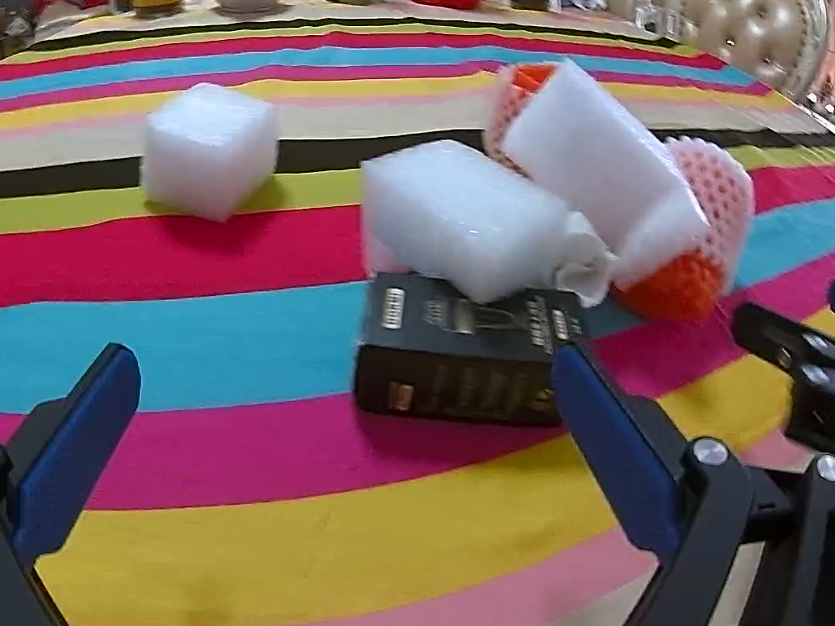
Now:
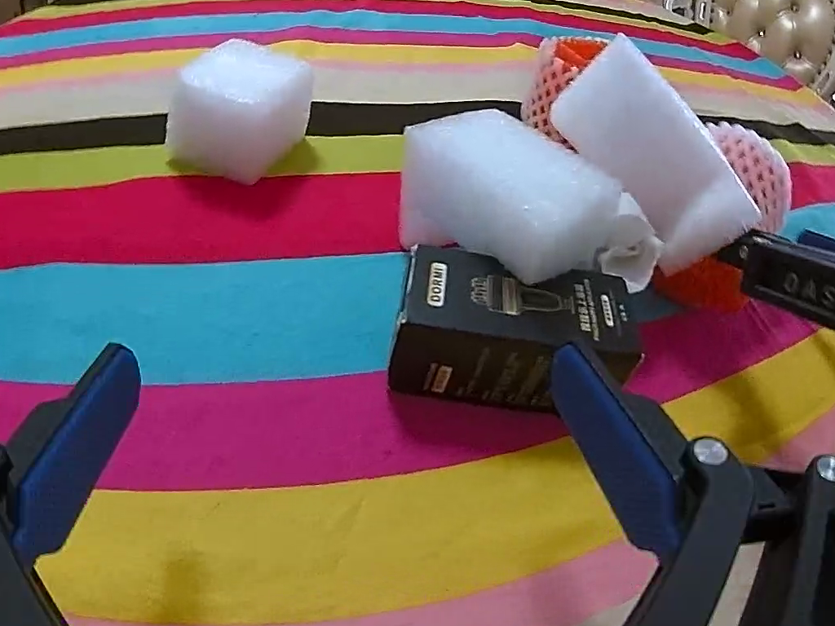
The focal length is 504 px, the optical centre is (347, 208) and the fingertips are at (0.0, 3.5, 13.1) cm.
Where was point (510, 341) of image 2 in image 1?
[466, 358]
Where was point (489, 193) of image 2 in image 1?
[439, 221]
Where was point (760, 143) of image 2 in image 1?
[720, 154]
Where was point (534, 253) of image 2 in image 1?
[484, 275]
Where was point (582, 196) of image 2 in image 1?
[529, 219]
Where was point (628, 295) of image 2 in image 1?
[582, 309]
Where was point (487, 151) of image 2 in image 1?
[439, 180]
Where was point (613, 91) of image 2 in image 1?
[562, 116]
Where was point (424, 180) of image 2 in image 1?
[379, 212]
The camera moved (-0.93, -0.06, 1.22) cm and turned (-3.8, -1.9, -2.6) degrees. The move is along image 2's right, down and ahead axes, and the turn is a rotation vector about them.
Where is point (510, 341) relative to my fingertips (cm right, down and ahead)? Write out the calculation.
In image 1: (466, 358)
Lens distortion: too large to triangulate
Depth: about 14.8 cm
Right of the camera: about 5.1 cm
Down from the camera: about 4.2 cm
Offset = (right, down, depth) - fingertips = (5.1, 4.2, 14.8) - (0.0, 3.5, 13.1) = (5.1, 0.7, 1.7) cm
Would closing now pinch that exact spot? no
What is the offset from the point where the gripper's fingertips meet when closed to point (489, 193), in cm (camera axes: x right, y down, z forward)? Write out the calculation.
In image 1: (439, 221)
Lens distortion: too large to triangulate
Depth: about 16.8 cm
Right of the camera: about 4.9 cm
Down from the camera: about -0.5 cm
Offset = (right, down, depth) - fingertips = (4.9, -0.5, 16.8) - (0.0, 3.5, 13.1) = (4.9, -4.0, 3.7) cm
Would closing now pinch that exact spot? no
